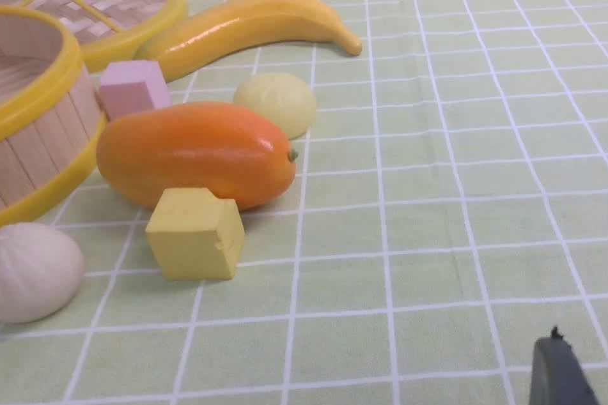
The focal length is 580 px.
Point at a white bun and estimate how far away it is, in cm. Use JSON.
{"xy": [22, 271], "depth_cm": 27.3}
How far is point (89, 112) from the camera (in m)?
0.376
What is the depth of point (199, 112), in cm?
31.3
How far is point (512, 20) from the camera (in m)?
0.527
